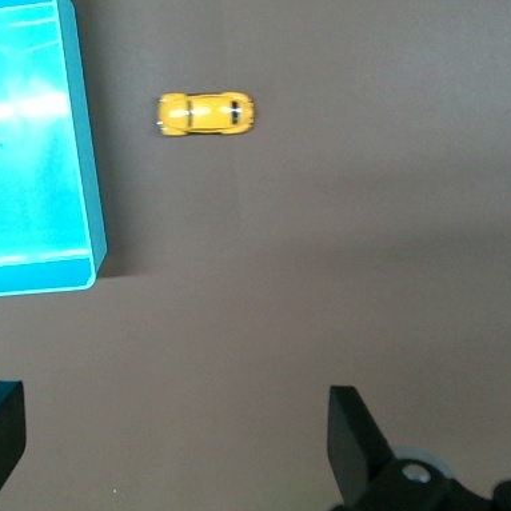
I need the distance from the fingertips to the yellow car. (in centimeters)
44.5 cm
